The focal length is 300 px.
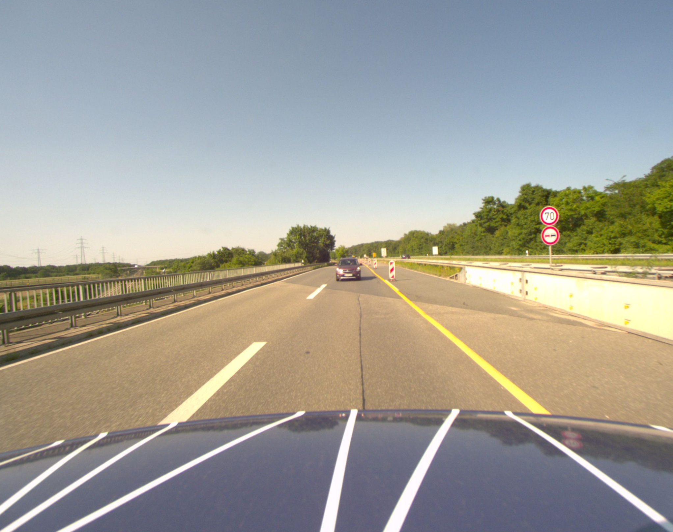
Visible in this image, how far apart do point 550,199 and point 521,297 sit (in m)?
37.6

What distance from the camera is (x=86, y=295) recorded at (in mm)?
8969

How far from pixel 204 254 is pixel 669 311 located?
2991 inches

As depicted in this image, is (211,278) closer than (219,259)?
Yes

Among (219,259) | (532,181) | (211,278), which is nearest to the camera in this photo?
(211,278)

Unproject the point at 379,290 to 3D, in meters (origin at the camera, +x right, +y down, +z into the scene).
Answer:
(2.02, 1.12, 13.71)

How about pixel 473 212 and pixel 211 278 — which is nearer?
pixel 211 278

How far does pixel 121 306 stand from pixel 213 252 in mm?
73688

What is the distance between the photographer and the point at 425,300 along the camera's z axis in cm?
1037

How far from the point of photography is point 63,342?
6822 mm

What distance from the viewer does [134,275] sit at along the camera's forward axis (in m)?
79.7

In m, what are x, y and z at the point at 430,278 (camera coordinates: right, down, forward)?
(6.04, 0.82, 18.83)

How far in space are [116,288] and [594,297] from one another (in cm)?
1289

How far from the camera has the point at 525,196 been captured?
127 ft

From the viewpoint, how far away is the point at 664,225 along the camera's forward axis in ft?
71.2

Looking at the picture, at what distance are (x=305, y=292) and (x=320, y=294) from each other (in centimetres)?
133

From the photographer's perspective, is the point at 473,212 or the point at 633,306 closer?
the point at 633,306

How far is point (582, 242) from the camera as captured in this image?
2900 centimetres

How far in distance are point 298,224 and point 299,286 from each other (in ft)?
155

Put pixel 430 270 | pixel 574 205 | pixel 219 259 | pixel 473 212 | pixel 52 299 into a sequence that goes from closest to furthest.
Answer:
pixel 52 299 < pixel 430 270 < pixel 574 205 < pixel 473 212 < pixel 219 259

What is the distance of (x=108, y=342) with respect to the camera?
22.6 feet

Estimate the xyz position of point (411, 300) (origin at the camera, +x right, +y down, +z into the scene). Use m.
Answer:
(2.64, 1.21, 10.31)

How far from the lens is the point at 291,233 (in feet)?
199
